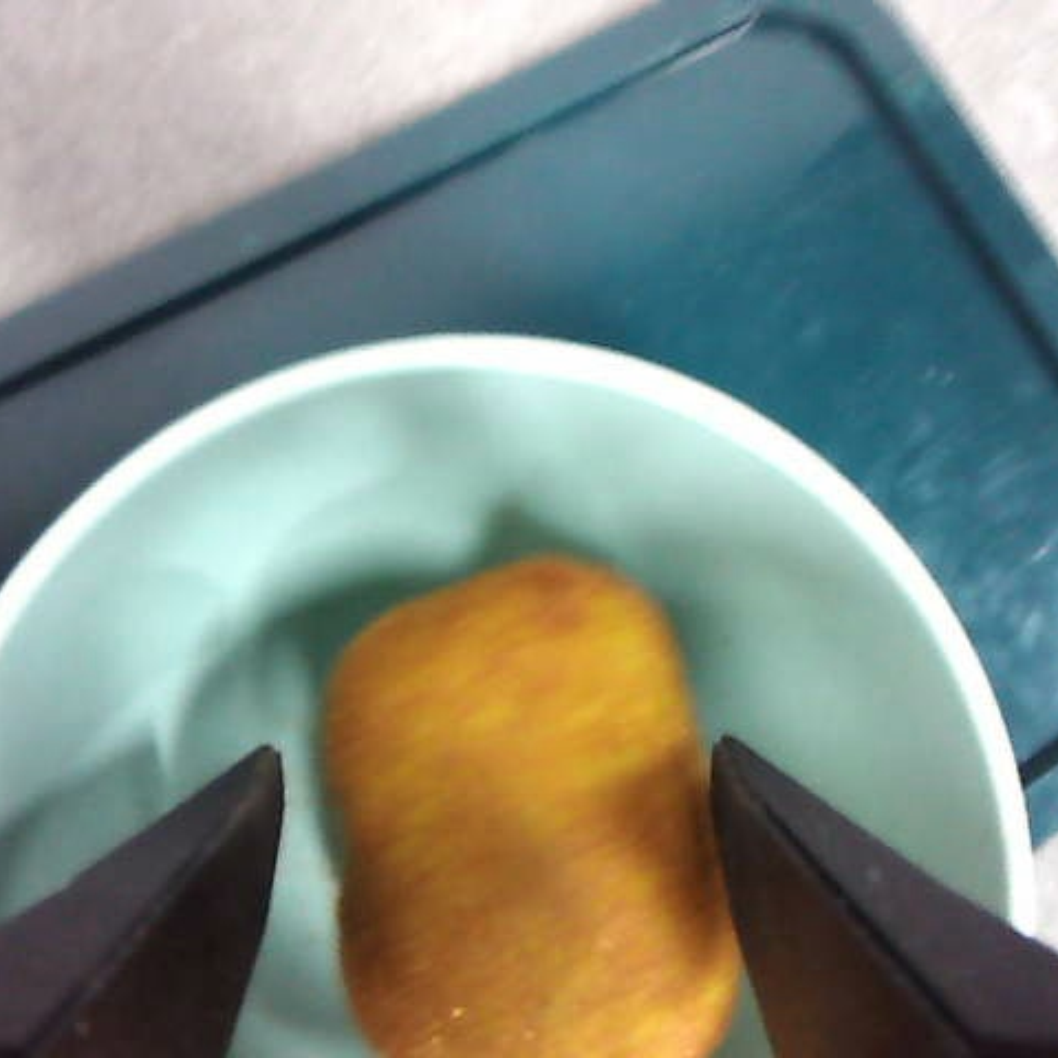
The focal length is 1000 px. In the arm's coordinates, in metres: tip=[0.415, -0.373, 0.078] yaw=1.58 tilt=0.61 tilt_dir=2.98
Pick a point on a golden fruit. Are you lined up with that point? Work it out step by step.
Golden fruit: at (525, 805)
Where the gripper would land if it went straight down: (509, 771)
Offset right in the image ≈ 0.001 m
Offset up in the image ≈ -0.004 m
Image right, in the arm's axes = (cos(yaw), sin(yaw)) = (cos(1.58), sin(1.58)) = (-0.009, 1.000)
Image up, in the arm's axes = (-sin(yaw), cos(yaw)) = (-1.000, -0.009)
Move = offset right * image right + offset up * image up = 0.001 * (-0.009, 1.000) + (-0.004) * (-1.000, -0.009) = (0.004, 0.001) m
New position = tip + move = (0.415, -0.373) + (0.004, 0.001) = (0.419, -0.372) m
Distance to move = sqrt(0.004^2 + 0.001^2) = 0.004 m
Lined up (within 0.02 m)? 0.004 < 0.02, so yes
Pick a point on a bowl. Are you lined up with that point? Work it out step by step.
Bowl: at (441, 474)
Where the gripper would land if it went straight down: (509, 771)
Offset right in the image ≈ -0.008 m
Offset up in the image ≈ 0.042 m
Image right, in the arm's axes = (cos(yaw), sin(yaw)) = (cos(1.58), sin(1.58)) = (-0.009, 1.000)
Image up, in the arm's axes = (-sin(yaw), cos(yaw)) = (-1.000, -0.009)
Move = offset right * image right + offset up * image up = -0.008 * (-0.009, 1.000) + 0.042 * (-1.000, -0.009) = (-0.042, -0.008) m
New position = tip + move = (0.415, -0.373) + (-0.042, -0.008) = (0.373, -0.381) m
Distance to move = sqrt((-0.042)^2 + (-0.008)^2) = 0.043 m
Lined up (within 0.02 m)? 0.043 >= 0.02, so no
